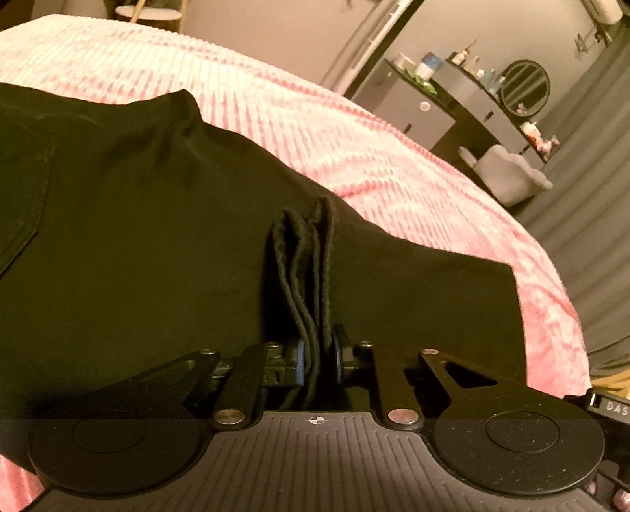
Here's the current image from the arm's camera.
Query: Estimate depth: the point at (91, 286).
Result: That's 11 centimeters.
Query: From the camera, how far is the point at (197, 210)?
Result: Its depth is about 17 centimeters.
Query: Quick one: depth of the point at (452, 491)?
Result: The depth is 4 centimeters.
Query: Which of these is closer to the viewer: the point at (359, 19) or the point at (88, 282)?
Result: It looks like the point at (88, 282) is nearer.
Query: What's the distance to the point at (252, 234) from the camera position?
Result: I'd say 18 centimeters.
